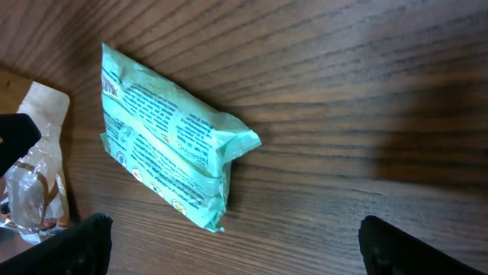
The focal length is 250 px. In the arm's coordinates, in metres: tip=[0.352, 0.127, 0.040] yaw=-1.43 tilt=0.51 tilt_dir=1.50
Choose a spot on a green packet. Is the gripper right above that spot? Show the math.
Green packet: pixel (175, 140)
Where the gripper would land: (285, 174)
Error right in the picture: about -0.052 m
Error up in the picture: about 0.019 m
Picture right, in the arm's axes = (cos(yaw), sin(yaw)) = (cos(-1.43), sin(-1.43)) = (0.140, -0.990)
Picture up, in the arm's axes = (-sin(yaw), cos(yaw)) = (0.990, 0.140)
Move = error right * picture right + error up * picture up = -0.052 * (0.140, -0.990) + 0.019 * (0.990, 0.140) = (0.012, 0.054) m
New position = tip + move = (0.352, 0.127) + (0.012, 0.054) = (0.364, 0.181) m
Length of the move = sqrt(0.012^2 + 0.054^2) = 0.055 m
Lined up (within 0.02 m)? 0.055 >= 0.02, so no
